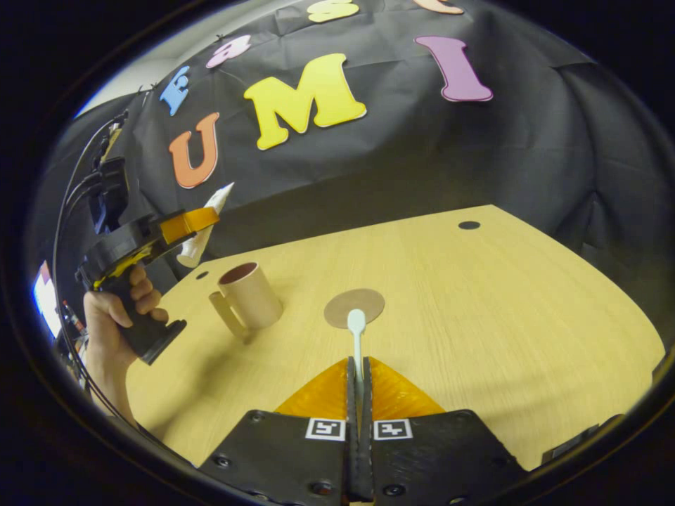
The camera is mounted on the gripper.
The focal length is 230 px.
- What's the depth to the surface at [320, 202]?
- 65.3 centimeters
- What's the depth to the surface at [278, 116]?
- 57.0 centimeters
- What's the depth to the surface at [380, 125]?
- 50.2 centimeters
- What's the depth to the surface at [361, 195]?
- 61.3 centimeters
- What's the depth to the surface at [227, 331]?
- 35.0 centimeters
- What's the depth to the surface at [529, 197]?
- 46.0 centimeters
